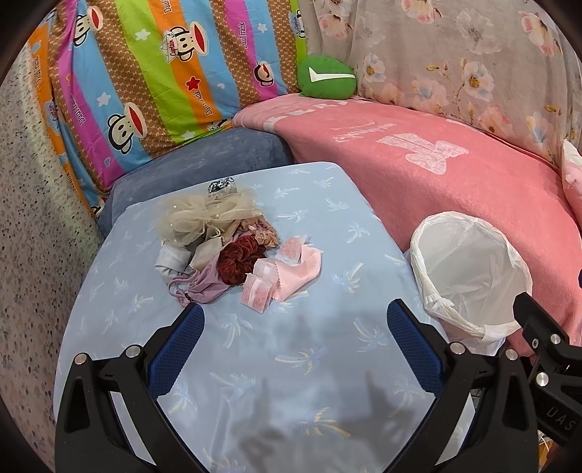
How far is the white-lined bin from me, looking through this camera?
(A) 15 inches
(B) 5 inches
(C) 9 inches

(A) 15 inches

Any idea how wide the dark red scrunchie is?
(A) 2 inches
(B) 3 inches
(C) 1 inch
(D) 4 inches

(A) 2 inches

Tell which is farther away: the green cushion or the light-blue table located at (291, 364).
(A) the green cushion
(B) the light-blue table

(A) the green cushion

